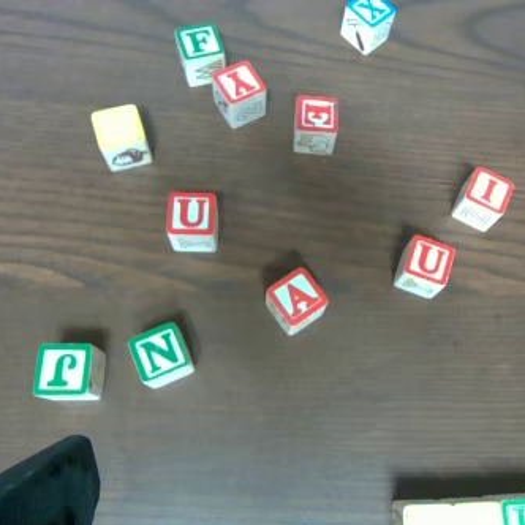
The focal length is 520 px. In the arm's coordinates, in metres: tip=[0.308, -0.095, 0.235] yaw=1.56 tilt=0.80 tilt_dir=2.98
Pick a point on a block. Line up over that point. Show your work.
Block: pixel (70, 362)
Where the gripper would land: (265, 465)
Error right in the picture ≈ -0.117 m
Error up in the picture ≈ 0.054 m
Picture right, in the arm's axes = (cos(yaw), sin(yaw)) = (cos(1.56), sin(1.56)) = (0.011, 1.000)
Picture up, in the arm's axes = (-sin(yaw), cos(yaw)) = (-1.000, 0.011)
Move = error right × picture right + error up × picture up = -0.117 × (0.011, 1.000) + 0.054 × (-1.000, 0.011) = (-0.055, -0.116) m
Target = tip + move = (0.308, -0.095) + (-0.055, -0.116) = (0.253, -0.211) m
Length of the move = √((-0.055)² + (-0.116)²) = 0.128 m
Lined up before moving (within 0.02 m)? 0.128 ≥ 0.02, so no
